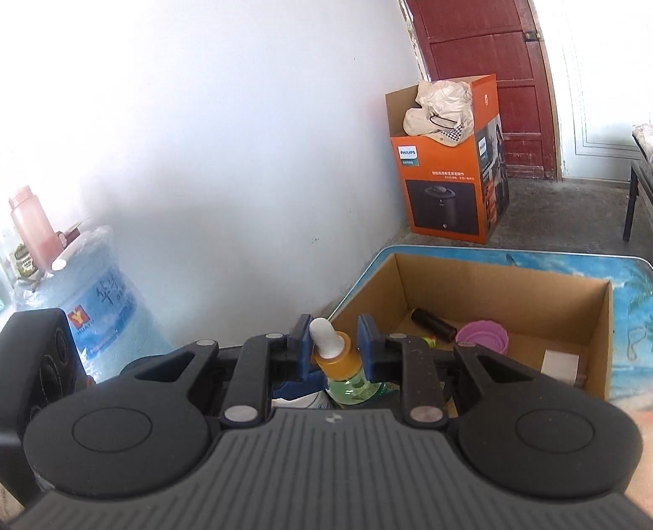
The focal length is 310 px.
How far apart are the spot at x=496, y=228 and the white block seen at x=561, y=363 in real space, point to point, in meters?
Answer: That's roughly 1.335 meters.
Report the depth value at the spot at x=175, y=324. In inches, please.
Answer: The spot at x=175, y=324 sits about 34.2 inches away.
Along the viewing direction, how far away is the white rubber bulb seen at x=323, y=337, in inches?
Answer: 5.0 inches.
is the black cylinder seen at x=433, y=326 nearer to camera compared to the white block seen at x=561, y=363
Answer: No
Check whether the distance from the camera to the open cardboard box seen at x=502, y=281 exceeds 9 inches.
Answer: Yes
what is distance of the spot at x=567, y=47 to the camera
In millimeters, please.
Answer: Maybe 1059 millimeters.
